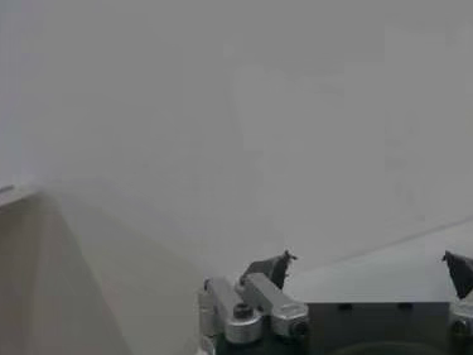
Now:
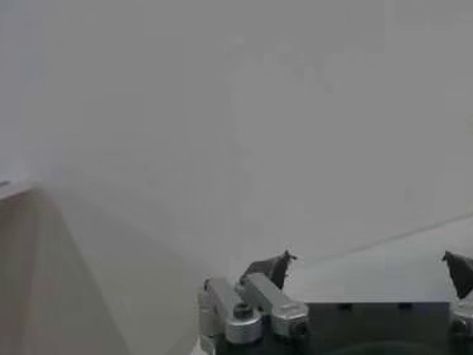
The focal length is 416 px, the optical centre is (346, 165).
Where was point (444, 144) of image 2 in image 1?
[446, 148]
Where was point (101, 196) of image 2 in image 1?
[104, 200]
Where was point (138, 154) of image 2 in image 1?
[141, 158]
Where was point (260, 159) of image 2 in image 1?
[263, 163]
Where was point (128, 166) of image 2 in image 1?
[131, 170]
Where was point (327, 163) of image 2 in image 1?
[329, 167]
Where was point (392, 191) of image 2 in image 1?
[395, 194]
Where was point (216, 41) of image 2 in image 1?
[219, 45]
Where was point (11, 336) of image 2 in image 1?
[14, 340]
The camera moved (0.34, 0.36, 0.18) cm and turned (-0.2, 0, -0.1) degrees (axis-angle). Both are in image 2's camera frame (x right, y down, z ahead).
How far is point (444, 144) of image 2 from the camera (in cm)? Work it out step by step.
Same point in image 1: (446, 148)
Lens distortion: small
Without the rotation = (446, 148) rotated by (0.2, 0, 0.1) degrees = (446, 147)
Shift in y = 147 - 144 = 3 px, too small to triangulate
Depth ≈ 66.5 cm
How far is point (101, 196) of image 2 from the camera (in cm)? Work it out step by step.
Same point in image 1: (104, 200)
Lens distortion: small
Without the rotation = (104, 200) rotated by (0.2, 0, 0.1) degrees = (104, 198)
Shift in x = 104 - 101 = 3 px, too small to triangulate
Depth ≈ 67.2 cm
